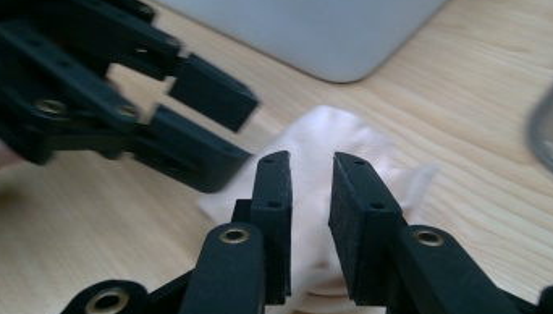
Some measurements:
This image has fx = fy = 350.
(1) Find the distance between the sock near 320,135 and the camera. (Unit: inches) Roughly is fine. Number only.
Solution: 7
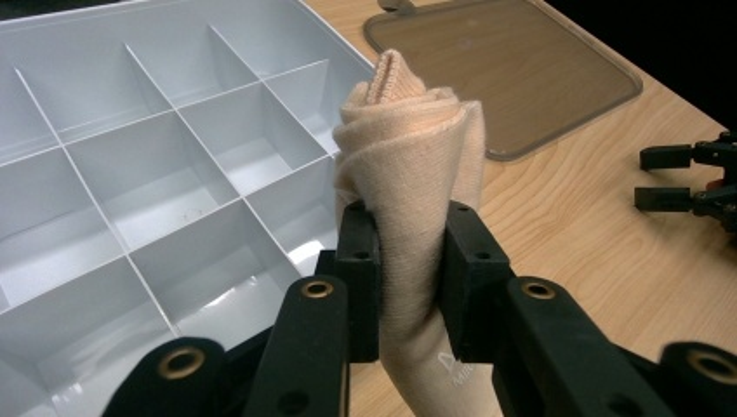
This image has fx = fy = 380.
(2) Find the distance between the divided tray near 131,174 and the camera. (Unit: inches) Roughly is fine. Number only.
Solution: 10
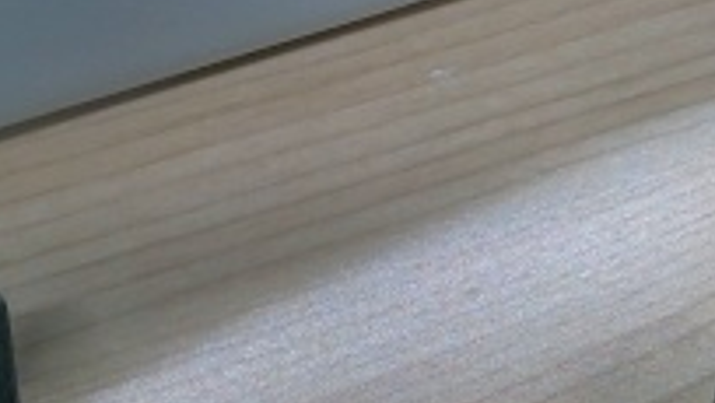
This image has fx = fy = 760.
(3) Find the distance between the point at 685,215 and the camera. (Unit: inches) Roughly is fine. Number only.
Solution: 5
